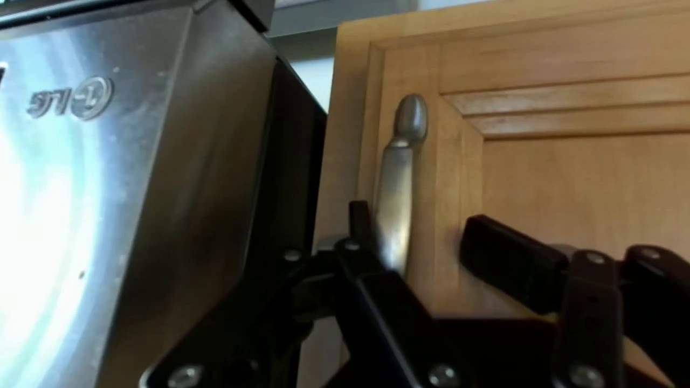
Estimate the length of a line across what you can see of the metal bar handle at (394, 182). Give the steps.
Actual size ≈ 1.3 cm
Endpoints: (379, 180), (413, 185)
Apparent size = √((413 − 379)² + (185 − 180)²) = 34 px
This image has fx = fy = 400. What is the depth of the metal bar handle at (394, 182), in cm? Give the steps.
Depth = focal length × actual size / apparent size = 400 × 1.3 / 34 = 15.3 cm
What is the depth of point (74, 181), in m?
0.122
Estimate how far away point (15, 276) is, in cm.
11.8
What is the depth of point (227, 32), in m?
0.145
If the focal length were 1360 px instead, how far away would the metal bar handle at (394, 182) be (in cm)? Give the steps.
Depth = focal length × actual size / apparent size = 1360 × 1.3 / 34 = 52.0 cm
